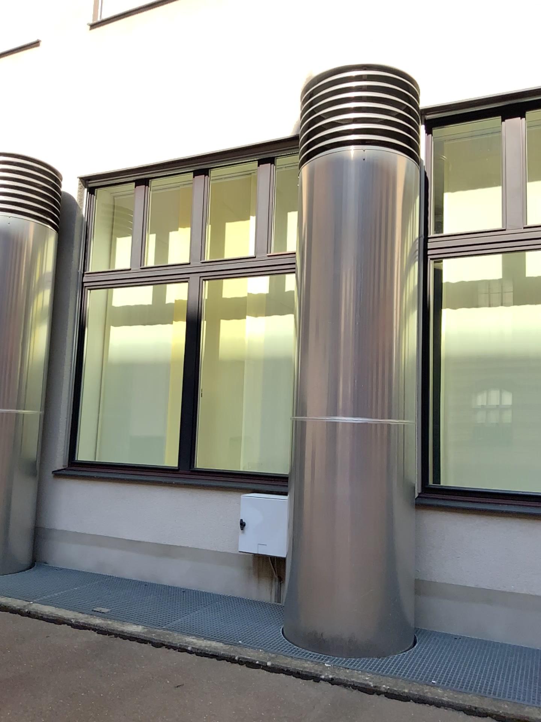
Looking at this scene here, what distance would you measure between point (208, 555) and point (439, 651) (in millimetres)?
1927

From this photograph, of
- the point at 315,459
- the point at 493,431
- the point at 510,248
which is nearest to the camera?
the point at 315,459

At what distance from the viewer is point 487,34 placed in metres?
4.27

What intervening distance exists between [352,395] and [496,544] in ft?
4.64

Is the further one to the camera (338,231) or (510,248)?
(510,248)

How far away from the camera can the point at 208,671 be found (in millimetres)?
3131

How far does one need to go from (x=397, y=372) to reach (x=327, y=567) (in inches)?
47.2

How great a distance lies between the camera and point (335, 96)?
12.6 ft

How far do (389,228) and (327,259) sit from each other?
411 mm

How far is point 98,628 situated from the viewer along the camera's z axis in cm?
367

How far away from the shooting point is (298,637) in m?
3.48

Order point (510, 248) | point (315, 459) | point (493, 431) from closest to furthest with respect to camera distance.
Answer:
point (315, 459), point (510, 248), point (493, 431)

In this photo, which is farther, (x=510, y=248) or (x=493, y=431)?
(x=493, y=431)

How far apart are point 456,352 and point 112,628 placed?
10.2 feet

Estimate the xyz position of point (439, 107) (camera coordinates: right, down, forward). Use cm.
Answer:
(121, -182, 435)

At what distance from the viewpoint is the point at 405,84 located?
12.1 feet

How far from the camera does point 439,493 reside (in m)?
4.11

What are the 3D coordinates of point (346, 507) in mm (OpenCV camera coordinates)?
(429, 851, 3447)

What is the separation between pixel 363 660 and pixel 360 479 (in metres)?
0.97

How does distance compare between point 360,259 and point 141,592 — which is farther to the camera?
point 141,592

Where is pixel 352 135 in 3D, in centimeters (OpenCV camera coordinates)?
(50, -139, 374)

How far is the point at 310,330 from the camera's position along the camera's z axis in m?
3.62

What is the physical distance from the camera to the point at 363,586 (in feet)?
11.1
